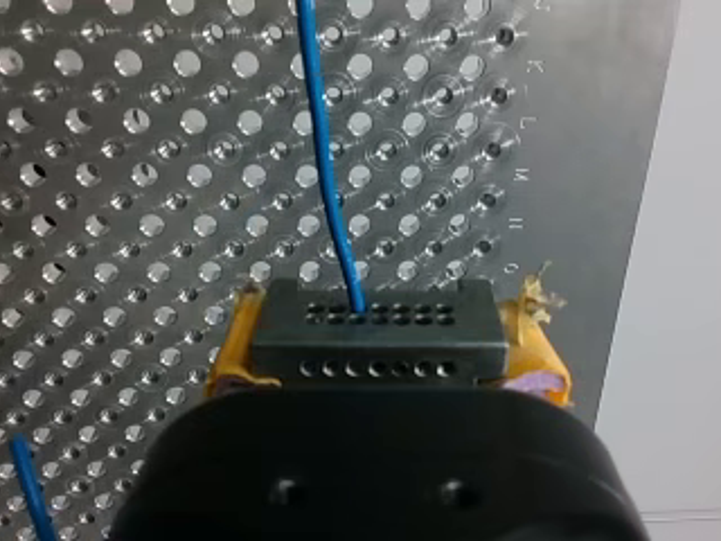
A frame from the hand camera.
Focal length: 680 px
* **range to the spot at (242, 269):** 30.7 cm
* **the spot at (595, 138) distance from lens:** 28.7 cm
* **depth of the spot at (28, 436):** 32.6 cm
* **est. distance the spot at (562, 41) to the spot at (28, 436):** 29.7 cm
